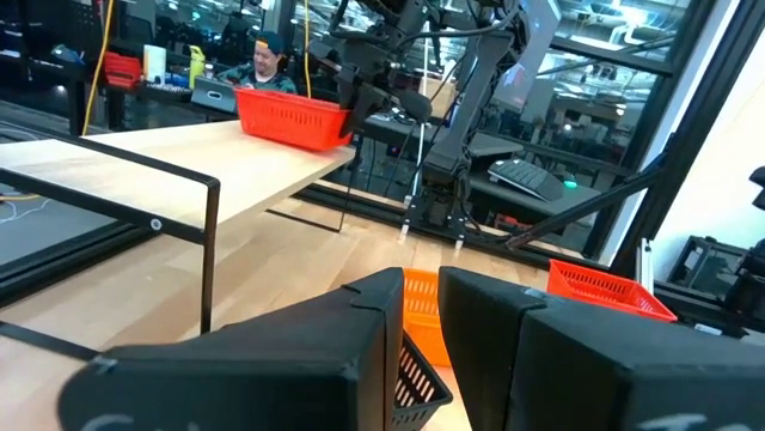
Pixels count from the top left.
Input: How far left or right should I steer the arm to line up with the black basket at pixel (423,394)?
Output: Roughly 17 mm to the right.
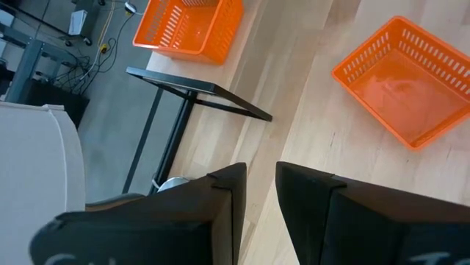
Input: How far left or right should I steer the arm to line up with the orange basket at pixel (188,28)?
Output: Roughly 91 mm to the left.
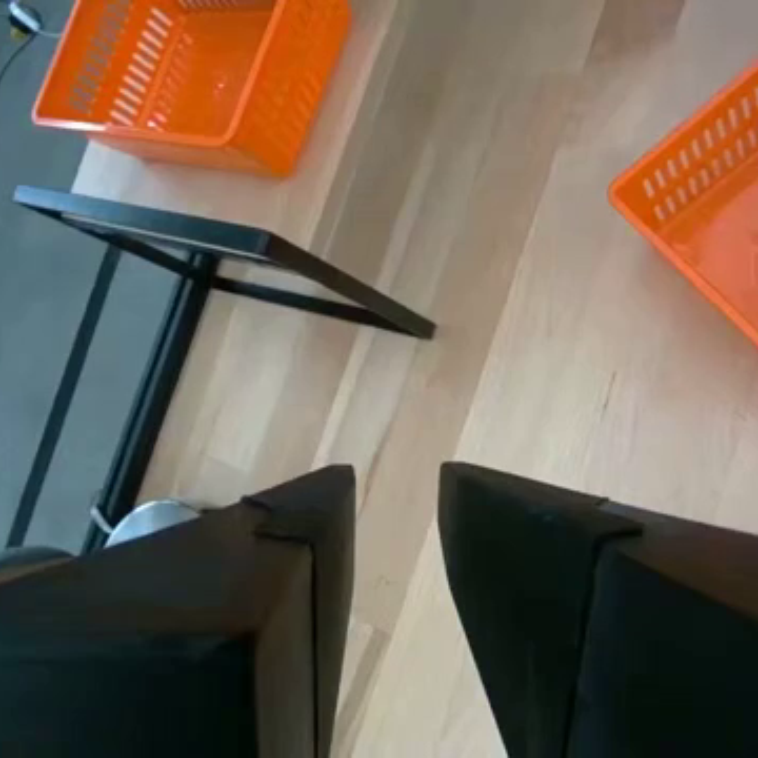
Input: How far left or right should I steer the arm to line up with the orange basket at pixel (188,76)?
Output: Roughly 91 mm to the left.
